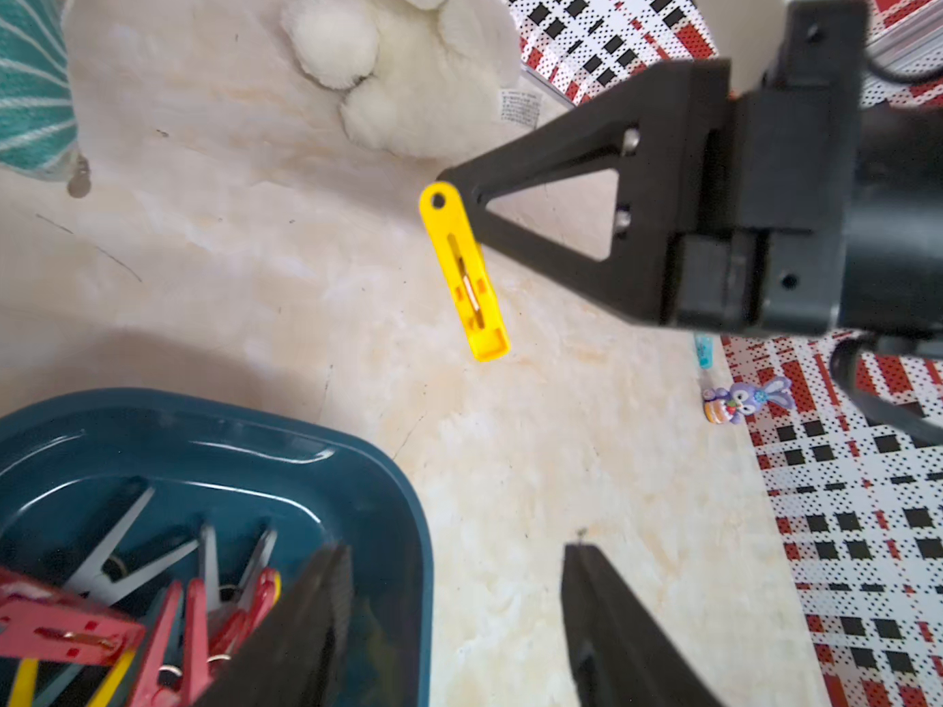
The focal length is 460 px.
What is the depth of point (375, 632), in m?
0.201
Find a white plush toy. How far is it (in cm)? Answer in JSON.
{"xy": [415, 42], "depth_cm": 30.8}
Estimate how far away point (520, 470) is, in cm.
33.1
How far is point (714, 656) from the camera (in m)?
0.402
